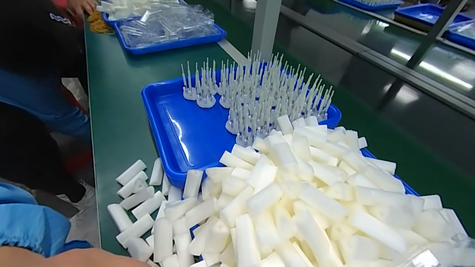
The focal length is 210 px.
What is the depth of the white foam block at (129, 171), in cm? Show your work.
Edge pixels: (118, 182), (143, 162)
Actual span ≈ 5.3 cm
Span in the image = √((143 - 118)² + (182 - 162)²) = 32 px
Depth = focal length × actual span / span in the image = 210 × 5.3 / 32 = 34.8 cm
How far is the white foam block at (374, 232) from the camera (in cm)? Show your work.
Edge pixels: (351, 214), (406, 247)
Actual span ≈ 5.9 cm
Span in the image = √((406 - 351)² + (247 - 214)²) = 64 px
Depth = focal length × actual span / span in the image = 210 × 5.9 / 64 = 19.4 cm
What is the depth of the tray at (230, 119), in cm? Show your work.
Edge pixels: (159, 156), (332, 86)
Actual span ≈ 36.5 cm
Span in the image = √((332 - 159)² + (156 - 86)²) = 187 px
Depth = focal length × actual span / span in the image = 210 × 36.5 / 187 = 41.0 cm
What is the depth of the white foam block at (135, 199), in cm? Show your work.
Edge pixels: (122, 207), (154, 189)
Actual span ≈ 5.3 cm
Span in the image = √((154 - 122)² + (207 - 189)²) = 37 px
Depth = focal length × actual span / span in the image = 210 × 5.3 / 37 = 30.1 cm
